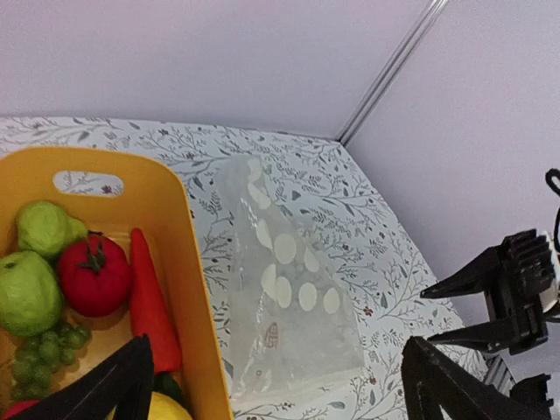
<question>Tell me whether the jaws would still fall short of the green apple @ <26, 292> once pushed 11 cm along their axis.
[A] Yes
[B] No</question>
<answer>B</answer>
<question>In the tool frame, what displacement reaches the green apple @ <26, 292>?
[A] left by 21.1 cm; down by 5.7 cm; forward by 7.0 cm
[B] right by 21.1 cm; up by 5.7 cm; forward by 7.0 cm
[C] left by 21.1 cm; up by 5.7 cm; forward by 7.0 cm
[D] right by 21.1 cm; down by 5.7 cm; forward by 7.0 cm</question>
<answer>A</answer>
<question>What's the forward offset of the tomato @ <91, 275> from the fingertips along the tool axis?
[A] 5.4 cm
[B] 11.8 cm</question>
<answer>B</answer>
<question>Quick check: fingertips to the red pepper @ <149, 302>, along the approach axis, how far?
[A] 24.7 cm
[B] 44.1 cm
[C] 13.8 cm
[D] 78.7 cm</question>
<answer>C</answer>
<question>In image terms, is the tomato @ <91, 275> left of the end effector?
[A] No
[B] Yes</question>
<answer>B</answer>
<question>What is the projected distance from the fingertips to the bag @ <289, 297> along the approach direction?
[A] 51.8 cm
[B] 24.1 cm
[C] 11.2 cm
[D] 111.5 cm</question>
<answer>B</answer>
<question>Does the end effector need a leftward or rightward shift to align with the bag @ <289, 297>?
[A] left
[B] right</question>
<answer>B</answer>
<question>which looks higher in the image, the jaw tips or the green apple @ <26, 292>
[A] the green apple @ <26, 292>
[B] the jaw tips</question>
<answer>A</answer>
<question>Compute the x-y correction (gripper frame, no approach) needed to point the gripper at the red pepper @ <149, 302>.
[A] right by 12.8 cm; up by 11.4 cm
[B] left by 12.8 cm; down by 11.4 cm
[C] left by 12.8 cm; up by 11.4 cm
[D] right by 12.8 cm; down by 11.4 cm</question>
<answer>B</answer>
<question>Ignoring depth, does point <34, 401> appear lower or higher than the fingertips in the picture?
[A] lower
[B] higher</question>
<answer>A</answer>
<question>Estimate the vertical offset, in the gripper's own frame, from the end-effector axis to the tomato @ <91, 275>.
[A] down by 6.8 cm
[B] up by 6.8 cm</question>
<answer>A</answer>
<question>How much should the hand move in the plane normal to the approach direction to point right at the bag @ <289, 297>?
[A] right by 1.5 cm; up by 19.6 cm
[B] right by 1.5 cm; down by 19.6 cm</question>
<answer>B</answer>
